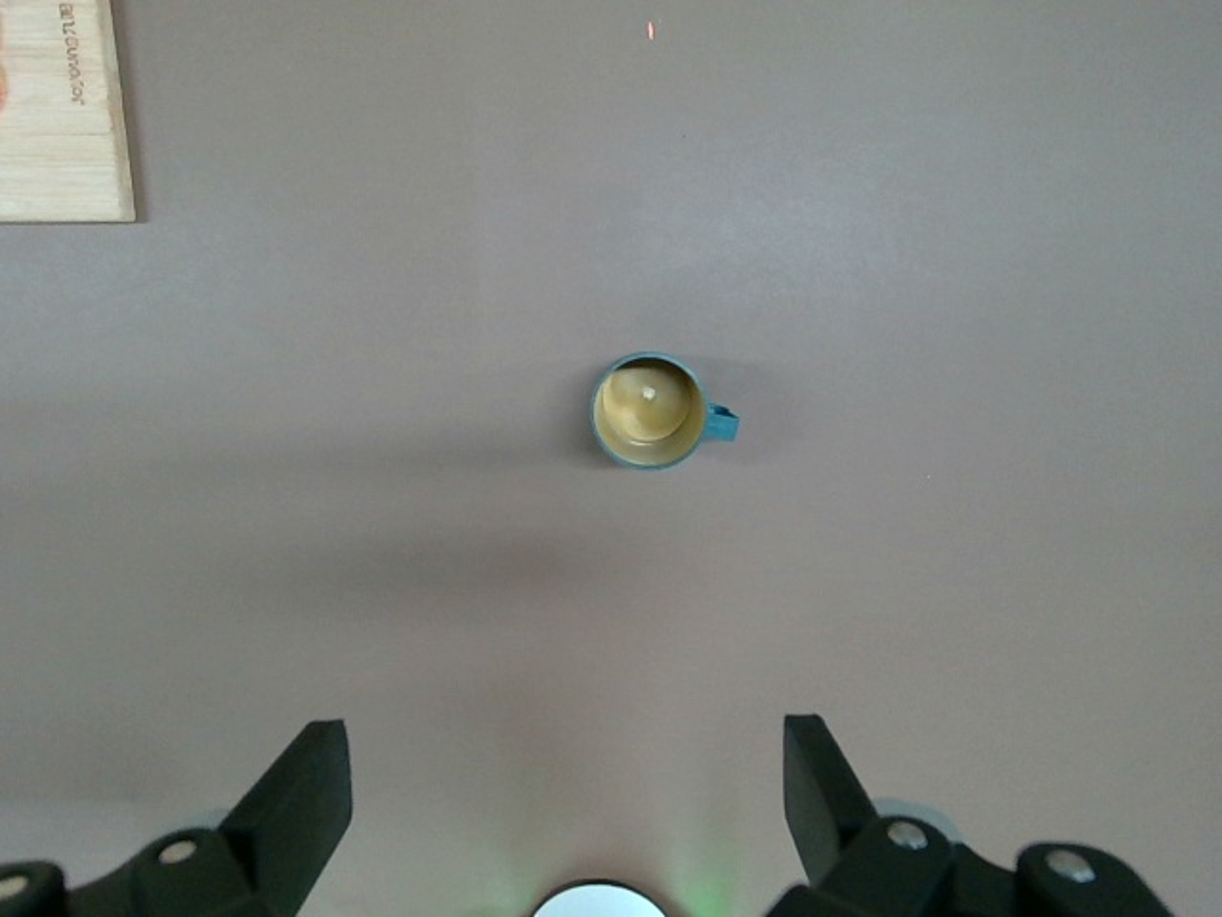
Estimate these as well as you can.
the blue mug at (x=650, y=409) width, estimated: 9.4 centimeters
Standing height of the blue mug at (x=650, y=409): 3.0 centimeters
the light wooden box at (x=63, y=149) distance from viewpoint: 58.3 centimeters
